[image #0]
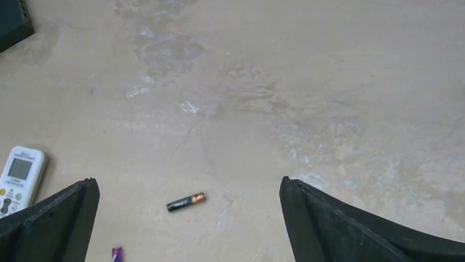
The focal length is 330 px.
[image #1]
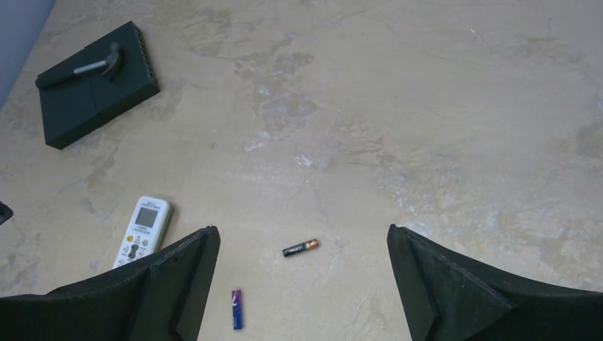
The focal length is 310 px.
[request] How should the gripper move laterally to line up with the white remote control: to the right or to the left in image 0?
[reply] left
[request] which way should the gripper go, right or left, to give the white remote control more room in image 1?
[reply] right
